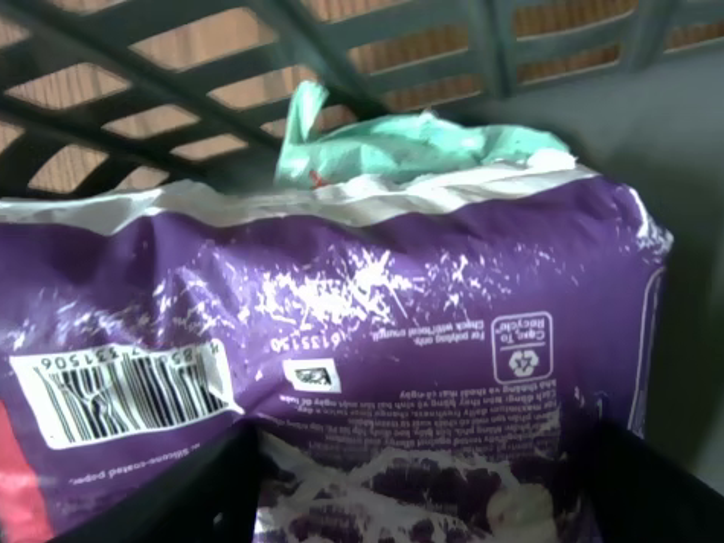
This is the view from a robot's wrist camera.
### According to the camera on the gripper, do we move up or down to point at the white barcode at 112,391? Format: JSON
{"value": "up"}

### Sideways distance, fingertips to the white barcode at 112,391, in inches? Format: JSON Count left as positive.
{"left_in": 2.1}

